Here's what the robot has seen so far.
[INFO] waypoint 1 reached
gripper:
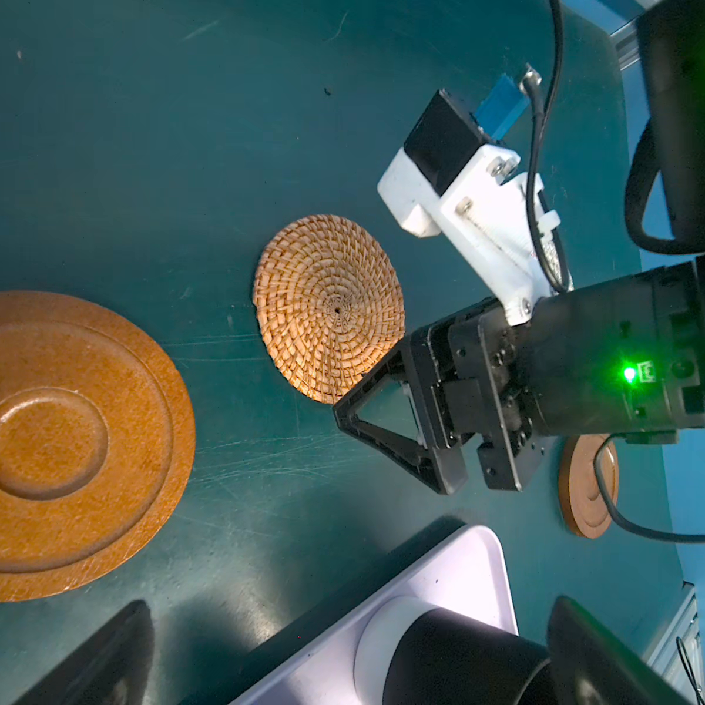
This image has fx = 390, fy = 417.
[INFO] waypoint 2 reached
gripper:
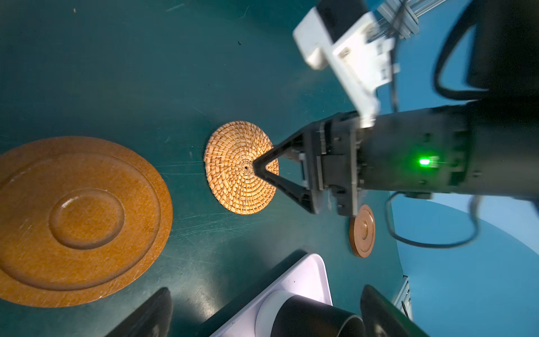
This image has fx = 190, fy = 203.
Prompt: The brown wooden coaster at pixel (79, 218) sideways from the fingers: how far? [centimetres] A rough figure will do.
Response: left 13

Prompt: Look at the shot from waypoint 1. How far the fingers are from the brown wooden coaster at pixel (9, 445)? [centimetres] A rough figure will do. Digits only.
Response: 14

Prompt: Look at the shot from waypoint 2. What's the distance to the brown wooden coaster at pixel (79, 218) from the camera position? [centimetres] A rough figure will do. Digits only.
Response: 13

